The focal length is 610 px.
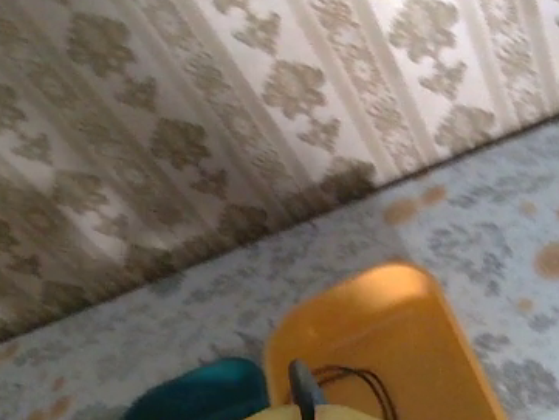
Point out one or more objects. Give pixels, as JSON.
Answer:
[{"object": "black strand", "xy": [339, 371]}]

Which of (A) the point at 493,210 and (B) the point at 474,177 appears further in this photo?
(B) the point at 474,177

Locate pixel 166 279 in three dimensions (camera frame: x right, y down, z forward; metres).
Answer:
(-0.145, 0.089, 0.784)

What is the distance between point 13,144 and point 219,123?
0.740 ft

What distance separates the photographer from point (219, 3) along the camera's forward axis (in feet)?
1.830

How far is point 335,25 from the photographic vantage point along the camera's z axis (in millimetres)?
574

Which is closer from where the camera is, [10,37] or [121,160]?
[10,37]

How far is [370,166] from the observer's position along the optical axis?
0.688 metres

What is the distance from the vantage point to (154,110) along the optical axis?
0.635 metres

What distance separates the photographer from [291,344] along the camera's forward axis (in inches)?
21.63

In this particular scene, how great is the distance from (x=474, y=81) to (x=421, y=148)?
0.094m

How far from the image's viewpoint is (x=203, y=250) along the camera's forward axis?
2.538ft

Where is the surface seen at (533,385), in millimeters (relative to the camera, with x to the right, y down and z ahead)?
(199, 137, 465)

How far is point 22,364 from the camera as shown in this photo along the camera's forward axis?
813mm

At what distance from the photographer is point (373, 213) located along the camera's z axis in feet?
2.214

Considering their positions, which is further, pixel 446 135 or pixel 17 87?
pixel 446 135

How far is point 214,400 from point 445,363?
22.0 cm
